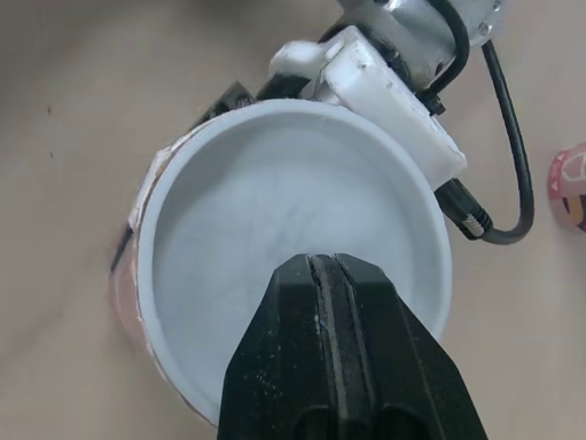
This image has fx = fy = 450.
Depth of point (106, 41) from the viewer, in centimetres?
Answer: Approx. 20.1 cm.
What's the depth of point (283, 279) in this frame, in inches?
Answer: Approx. 3.1 in.
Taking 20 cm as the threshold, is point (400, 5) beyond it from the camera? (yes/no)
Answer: No.
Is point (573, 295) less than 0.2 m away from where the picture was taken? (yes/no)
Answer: No.
